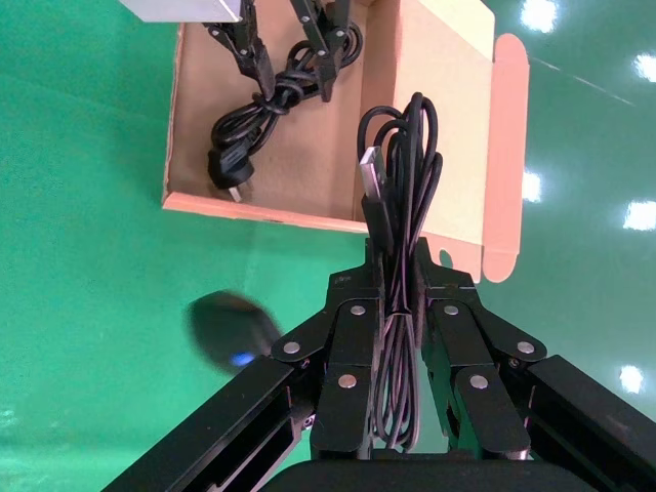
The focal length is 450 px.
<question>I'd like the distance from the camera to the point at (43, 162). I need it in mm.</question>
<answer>From the lens, the point at (43, 162) is about 344 mm away.</answer>
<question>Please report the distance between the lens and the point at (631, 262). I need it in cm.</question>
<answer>The point at (631, 262) lies at roughly 61.1 cm from the camera.</answer>
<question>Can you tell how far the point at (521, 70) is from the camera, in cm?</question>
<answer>The point at (521, 70) appears at a camera distance of 53.1 cm.</answer>
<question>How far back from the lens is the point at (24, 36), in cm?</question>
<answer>The z-distance from the camera to the point at (24, 36) is 34.3 cm.</answer>
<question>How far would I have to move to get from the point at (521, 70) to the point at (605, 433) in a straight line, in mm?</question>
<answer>From the point at (521, 70) to the point at (605, 433) it is 554 mm.</answer>
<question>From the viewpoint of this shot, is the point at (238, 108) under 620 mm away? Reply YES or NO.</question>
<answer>YES.</answer>
